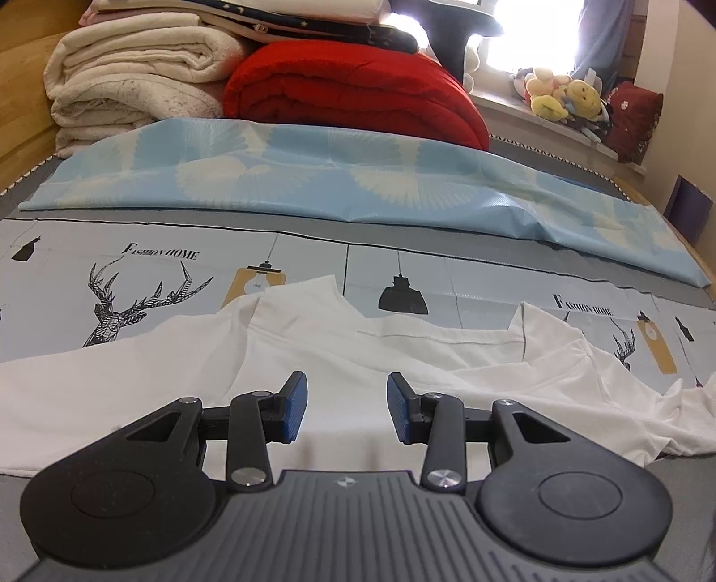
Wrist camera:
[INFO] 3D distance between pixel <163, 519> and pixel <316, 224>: 44 cm
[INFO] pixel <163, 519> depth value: 4 cm
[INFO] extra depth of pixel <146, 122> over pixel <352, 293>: 17 cm
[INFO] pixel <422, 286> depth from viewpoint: 39 cm
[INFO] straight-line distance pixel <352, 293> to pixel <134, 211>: 39 cm
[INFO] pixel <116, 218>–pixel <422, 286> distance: 48 cm
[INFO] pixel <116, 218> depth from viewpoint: 43 cm
